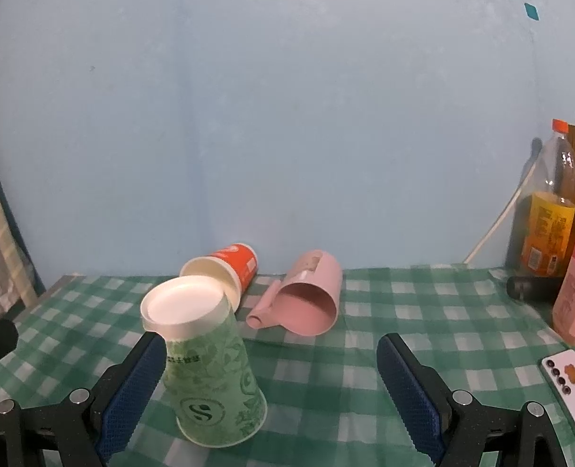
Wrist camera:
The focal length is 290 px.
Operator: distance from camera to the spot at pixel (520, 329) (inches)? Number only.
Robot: 10.8
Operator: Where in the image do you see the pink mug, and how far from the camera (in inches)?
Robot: (308, 302), 14.6 in
